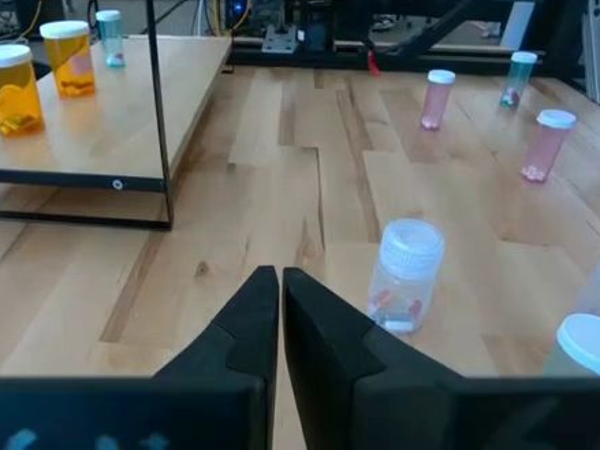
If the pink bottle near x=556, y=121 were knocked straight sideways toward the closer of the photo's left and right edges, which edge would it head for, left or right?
right
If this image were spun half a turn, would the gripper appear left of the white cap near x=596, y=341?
no
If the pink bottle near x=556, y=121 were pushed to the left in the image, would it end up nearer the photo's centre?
yes
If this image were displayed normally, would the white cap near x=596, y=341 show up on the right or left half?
right
